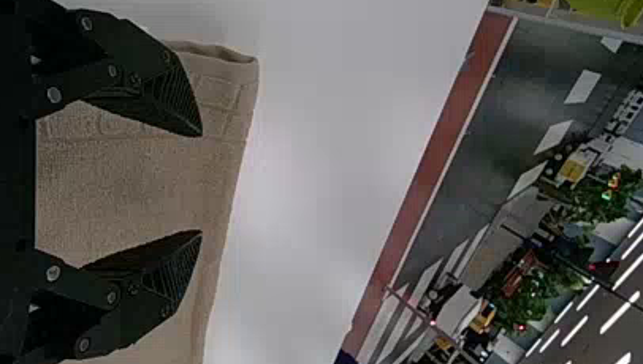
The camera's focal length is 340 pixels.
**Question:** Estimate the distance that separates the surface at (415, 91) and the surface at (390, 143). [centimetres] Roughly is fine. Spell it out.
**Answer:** eight centimetres

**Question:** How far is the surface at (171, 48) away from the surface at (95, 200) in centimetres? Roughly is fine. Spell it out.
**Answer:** twelve centimetres

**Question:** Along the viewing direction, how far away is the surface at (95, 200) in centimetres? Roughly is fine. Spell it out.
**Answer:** twenty-five centimetres

